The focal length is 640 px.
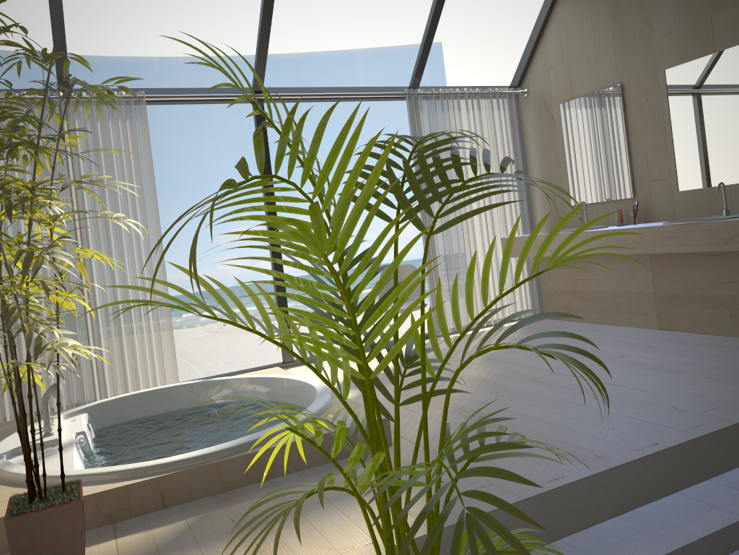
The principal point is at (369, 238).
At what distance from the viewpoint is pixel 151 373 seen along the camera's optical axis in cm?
439

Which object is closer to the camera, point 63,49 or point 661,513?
point 661,513

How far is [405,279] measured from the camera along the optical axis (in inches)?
39.5

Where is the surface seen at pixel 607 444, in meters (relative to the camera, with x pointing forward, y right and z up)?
(2.52, 0.94, -0.81)

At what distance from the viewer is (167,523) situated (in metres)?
2.26

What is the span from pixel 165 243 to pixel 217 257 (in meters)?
1.20

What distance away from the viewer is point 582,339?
1.08 metres

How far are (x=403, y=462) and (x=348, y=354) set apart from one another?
169 centimetres

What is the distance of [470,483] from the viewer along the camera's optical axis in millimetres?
2295

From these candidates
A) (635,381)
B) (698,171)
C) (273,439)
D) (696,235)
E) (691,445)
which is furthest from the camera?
(698,171)

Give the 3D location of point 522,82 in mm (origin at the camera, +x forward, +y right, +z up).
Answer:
(5870, 1409, 1442)

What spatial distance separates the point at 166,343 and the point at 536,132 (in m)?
3.63

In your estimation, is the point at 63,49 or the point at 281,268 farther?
the point at 281,268

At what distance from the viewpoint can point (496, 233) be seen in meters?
5.66

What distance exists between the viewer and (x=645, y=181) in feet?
15.6

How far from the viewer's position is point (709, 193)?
4308 millimetres

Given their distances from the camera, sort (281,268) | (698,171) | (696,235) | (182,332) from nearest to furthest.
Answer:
1. (696,235)
2. (698,171)
3. (281,268)
4. (182,332)

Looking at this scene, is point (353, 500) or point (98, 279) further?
point (98, 279)

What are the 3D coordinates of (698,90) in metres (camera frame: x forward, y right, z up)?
(4.30, 2.22, 1.00)

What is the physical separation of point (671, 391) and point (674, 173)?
1990mm

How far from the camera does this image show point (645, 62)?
4.65m

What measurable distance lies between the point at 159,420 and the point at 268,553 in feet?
6.33

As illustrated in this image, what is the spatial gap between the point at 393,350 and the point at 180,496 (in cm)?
173
